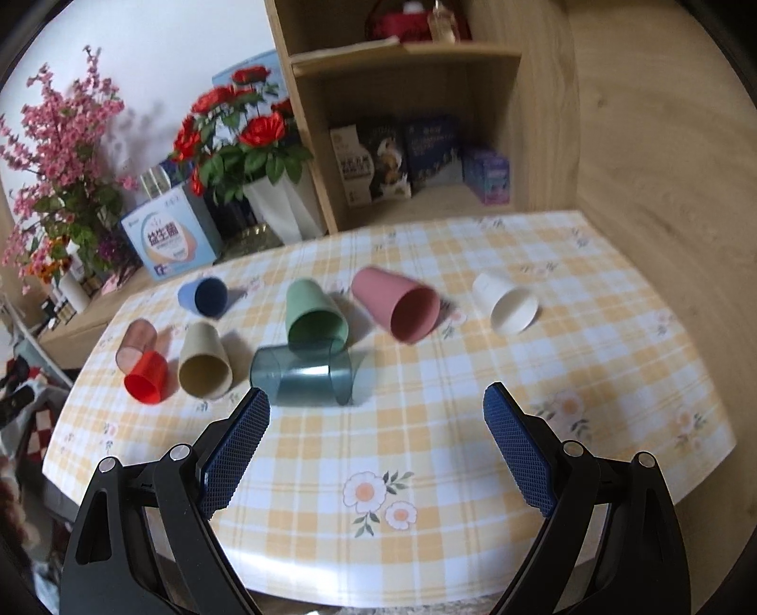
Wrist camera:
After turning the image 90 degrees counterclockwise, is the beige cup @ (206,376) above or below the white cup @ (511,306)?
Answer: below
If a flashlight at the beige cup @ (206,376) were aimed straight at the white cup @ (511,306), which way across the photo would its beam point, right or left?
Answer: right
